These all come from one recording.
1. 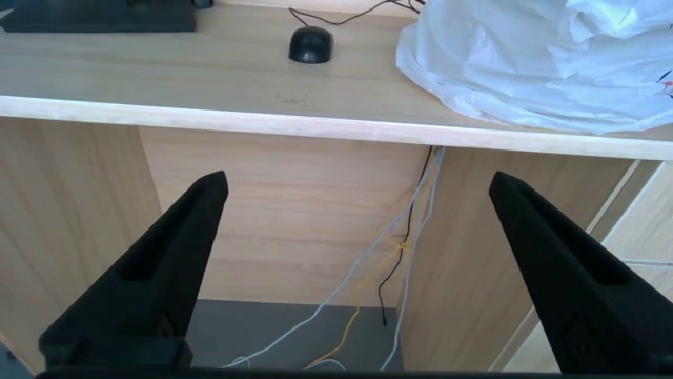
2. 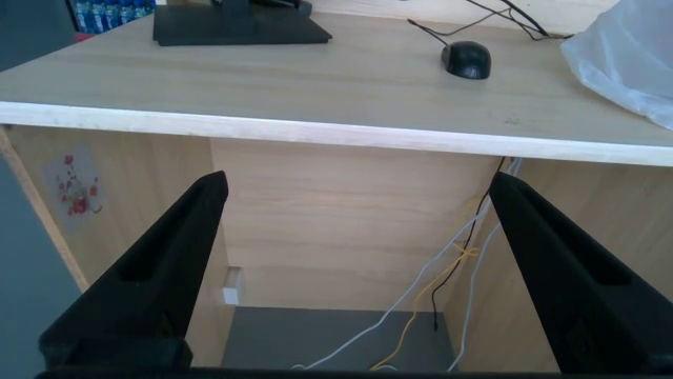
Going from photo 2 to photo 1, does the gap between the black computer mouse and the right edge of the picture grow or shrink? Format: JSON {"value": "grow"}
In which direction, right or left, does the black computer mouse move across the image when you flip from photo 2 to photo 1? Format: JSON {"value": "left"}
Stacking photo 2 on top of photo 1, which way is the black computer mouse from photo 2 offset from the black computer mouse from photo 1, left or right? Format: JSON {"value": "right"}
